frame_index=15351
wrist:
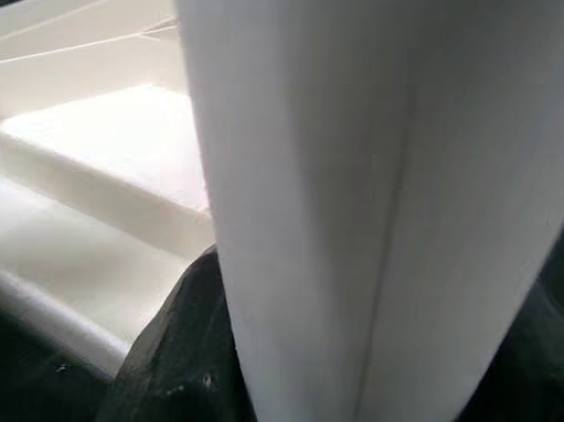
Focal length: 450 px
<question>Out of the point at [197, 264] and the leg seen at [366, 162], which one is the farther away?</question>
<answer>the point at [197, 264]</answer>
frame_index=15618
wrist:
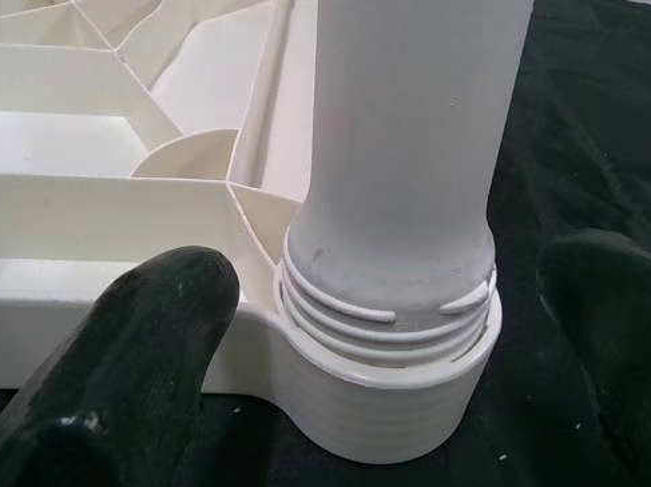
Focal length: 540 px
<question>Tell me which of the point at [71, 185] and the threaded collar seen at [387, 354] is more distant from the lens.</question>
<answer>the point at [71, 185]</answer>
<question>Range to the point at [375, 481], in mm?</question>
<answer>114 millimeters</answer>
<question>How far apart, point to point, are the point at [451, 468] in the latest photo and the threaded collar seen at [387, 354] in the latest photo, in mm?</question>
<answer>33 millimeters</answer>
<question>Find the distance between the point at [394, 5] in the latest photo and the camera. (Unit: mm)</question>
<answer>72 millimeters</answer>
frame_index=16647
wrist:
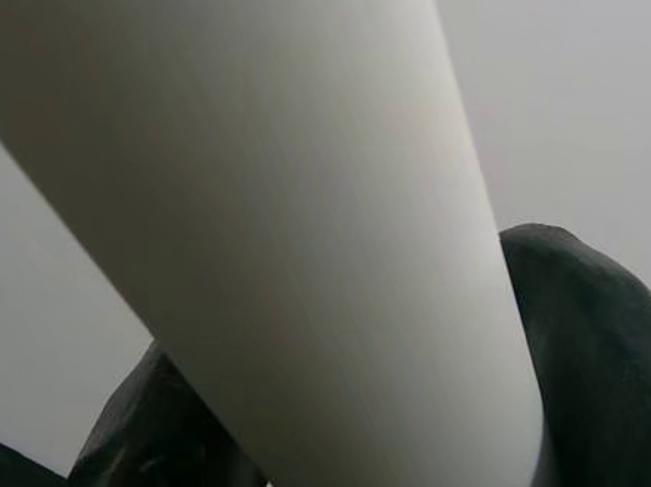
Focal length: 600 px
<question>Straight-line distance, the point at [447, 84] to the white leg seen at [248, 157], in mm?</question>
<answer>22 millimeters</answer>
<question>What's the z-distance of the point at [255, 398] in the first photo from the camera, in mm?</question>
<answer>64 millimeters</answer>
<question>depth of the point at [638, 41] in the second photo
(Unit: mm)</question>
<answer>407 millimeters</answer>
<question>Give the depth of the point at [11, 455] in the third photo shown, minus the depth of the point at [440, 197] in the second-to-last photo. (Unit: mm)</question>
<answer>430 millimeters</answer>
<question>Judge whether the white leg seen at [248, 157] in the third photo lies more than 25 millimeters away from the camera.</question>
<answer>yes</answer>
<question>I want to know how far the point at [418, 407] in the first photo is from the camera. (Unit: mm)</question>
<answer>57 millimeters</answer>
